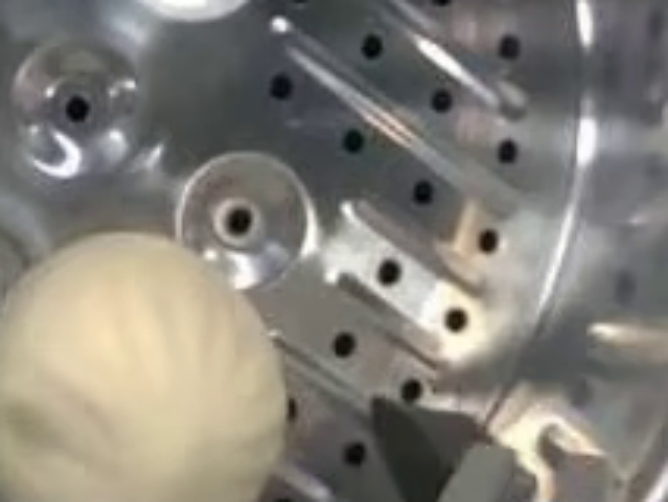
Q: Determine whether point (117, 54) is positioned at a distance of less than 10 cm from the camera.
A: No.
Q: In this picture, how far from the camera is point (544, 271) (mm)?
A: Around 302 mm.
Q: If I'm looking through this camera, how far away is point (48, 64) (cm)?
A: Around 24.1 cm.
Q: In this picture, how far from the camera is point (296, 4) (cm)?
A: Around 26.5 cm.
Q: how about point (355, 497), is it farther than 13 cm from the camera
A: Yes.
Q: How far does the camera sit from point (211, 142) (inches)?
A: Around 10.2 in.
